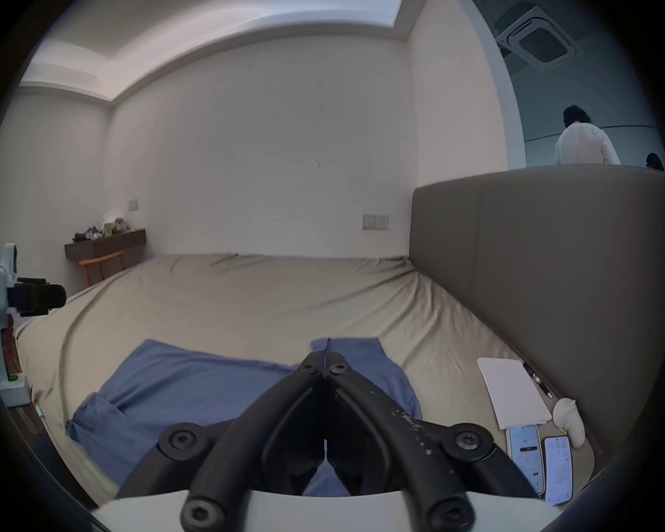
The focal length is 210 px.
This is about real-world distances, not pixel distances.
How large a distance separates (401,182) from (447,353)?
114.7 cm

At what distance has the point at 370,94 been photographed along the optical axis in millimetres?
1095

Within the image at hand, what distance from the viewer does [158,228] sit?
135.2 centimetres

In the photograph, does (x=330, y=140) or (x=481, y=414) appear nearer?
(x=481, y=414)

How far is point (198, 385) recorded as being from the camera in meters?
0.321

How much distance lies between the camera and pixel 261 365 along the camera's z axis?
1.355 ft

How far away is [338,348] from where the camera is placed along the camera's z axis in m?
0.481

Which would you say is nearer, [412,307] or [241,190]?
[412,307]

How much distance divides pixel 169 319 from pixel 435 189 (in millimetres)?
1259

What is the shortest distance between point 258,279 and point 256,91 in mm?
1358

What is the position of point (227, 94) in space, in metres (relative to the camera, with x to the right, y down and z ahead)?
(-0.800, -1.307, 1.072)

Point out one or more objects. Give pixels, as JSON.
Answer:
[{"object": "shelf", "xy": [106, 246]}, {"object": "person", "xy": [583, 143]}]

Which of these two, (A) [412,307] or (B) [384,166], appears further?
(B) [384,166]

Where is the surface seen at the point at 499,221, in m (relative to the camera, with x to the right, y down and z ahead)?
(0.503, -0.131, 0.478)

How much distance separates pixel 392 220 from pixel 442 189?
1.665 feet

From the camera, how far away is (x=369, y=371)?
40.1 cm

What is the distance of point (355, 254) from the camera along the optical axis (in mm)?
1402

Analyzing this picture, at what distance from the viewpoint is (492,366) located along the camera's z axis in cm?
36.0
